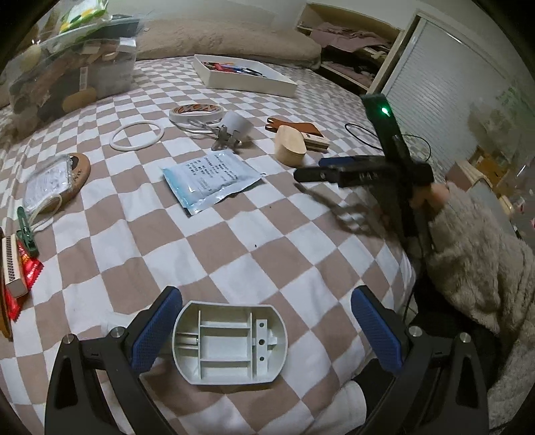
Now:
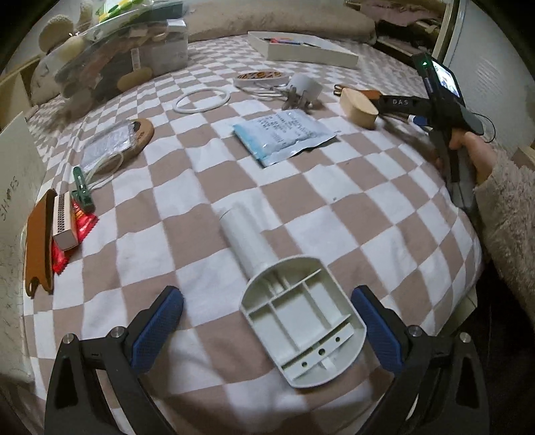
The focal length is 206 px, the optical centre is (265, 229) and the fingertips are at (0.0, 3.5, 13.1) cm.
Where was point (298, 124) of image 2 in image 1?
[225, 168]
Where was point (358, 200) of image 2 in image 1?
[279, 245]
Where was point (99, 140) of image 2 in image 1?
[40, 175]
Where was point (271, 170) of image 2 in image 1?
[197, 218]
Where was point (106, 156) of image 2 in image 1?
[46, 199]
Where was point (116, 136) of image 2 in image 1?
[56, 173]
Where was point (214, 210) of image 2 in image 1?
[145, 263]
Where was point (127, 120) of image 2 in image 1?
[67, 155]
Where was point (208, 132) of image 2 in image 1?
[140, 175]
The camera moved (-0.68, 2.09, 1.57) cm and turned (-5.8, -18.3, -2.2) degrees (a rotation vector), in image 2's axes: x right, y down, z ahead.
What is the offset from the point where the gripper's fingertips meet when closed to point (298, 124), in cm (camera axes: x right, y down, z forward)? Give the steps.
Same point in image 1: (225, 168)
Lens distortion: too large to triangulate
Depth by eye ≈ 19.4 cm
Right of the camera ≈ 3.4 cm
Down from the camera ≈ -11.0 cm
Offset = (right, down, depth) - fingertips = (3.4, -11.0, 19.4) - (0.0, 3.5, 13.1) = (3.4, -14.5, 6.3) cm
Between the fingers? no
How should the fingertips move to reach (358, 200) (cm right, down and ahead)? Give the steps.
Same point in image 1: (279, 245)
Lens distortion: too large to triangulate
Depth by eye ≈ 15.2 cm
Right of the camera ≈ 7.5 cm
Down from the camera ≈ -2.4 cm
Offset = (right, down, depth) - fingertips = (7.5, -2.4, 15.2) - (0.0, 3.5, 13.1) = (7.5, -5.9, 2.1) cm
Between the fingers? no
